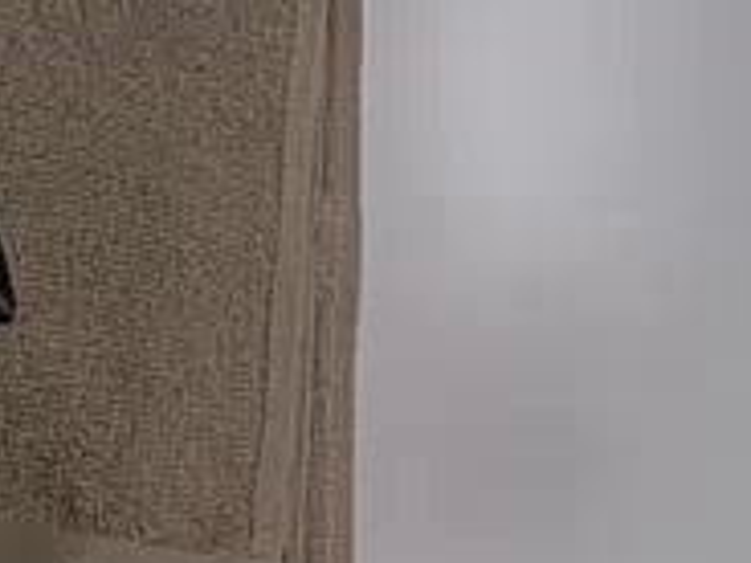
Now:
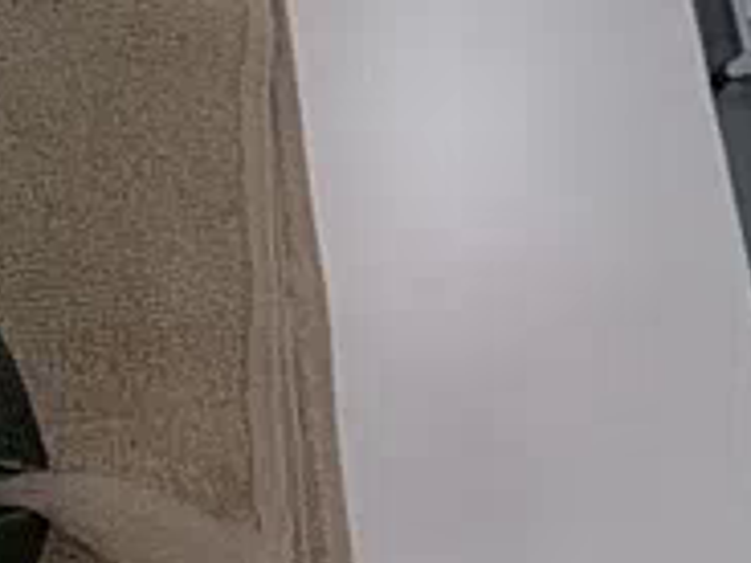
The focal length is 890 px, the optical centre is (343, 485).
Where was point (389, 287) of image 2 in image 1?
[487, 299]
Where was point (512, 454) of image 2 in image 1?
[605, 483]
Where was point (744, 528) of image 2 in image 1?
out of view
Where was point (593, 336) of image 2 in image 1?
[698, 356]
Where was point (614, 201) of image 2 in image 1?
[728, 208]
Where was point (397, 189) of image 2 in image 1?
[500, 192]
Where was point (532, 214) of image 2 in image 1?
[641, 221]
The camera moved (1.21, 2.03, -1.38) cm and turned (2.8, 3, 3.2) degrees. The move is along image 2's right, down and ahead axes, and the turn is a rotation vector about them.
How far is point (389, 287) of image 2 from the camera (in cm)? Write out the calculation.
Match in image 1: (487, 299)
Lens distortion: small
With the camera's turn undone = (487, 299) rotated by (-2.8, -3, -3.2) degrees = (429, 339)
Shift in y = 339 - 287 = 52 px
Pixels from centre = 339 - 485 = -146 px
Depth = (focal length * move down - pixels from centre * move ahead) / shift = (890 * 2.03 - (-146) * (-1.38)) / 52 = (1806.7 - 201.48) / 52 = 1605.22 / 52 = 30.9 cm
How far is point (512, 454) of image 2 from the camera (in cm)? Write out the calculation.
Match in image 1: (605, 483)
Lens distortion: small
With the camera's turn undone = (605, 483) rotated by (-2.8, -3, -3.2) degrees = (556, 513)
Shift in y = 513 - 454 = 59 px
Pixels from centre = 513 - 485 = 28 px
Depth = (focal length * move down - pixels from centre * move ahead) / shift = (890 * 2.03 - 28 * (-1.38)) / 59 = (1806.7 - (-38.64)) / 59 = 1845.34 / 59 = 31.3 cm
